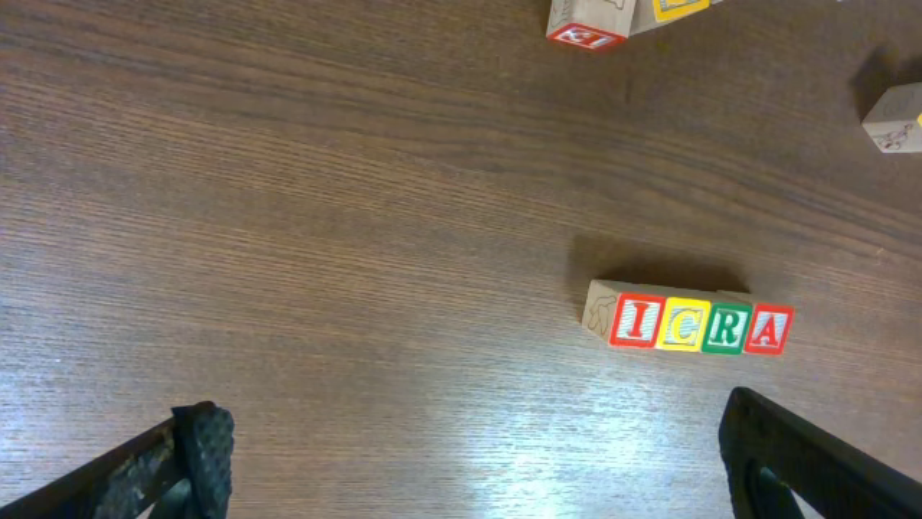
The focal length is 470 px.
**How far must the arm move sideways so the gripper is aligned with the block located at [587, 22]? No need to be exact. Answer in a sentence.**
The lateral shift required before the jaws line up with the block located at [587, 22] is 57 millimetres to the right.

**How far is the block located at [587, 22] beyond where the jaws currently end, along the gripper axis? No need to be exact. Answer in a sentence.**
To be level with the block located at [587, 22], the gripper must still advance 165 millimetres.

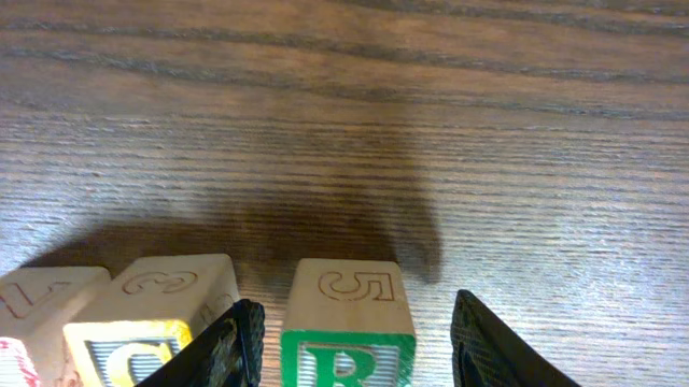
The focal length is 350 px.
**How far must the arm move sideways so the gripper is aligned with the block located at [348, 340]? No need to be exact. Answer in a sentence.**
The lateral shift required before the jaws line up with the block located at [348, 340] is 2 millimetres to the right.

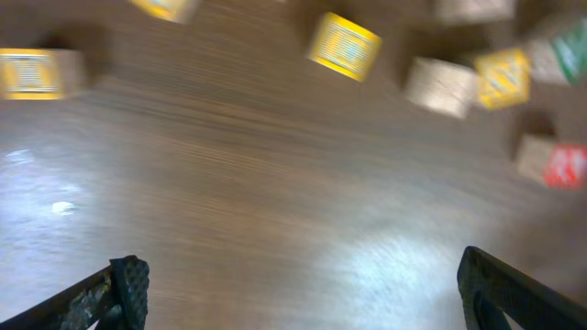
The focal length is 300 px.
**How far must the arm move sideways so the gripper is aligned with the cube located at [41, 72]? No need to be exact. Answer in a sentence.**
The lateral shift required before the jaws line up with the cube located at [41, 72] is 155 millimetres to the left.

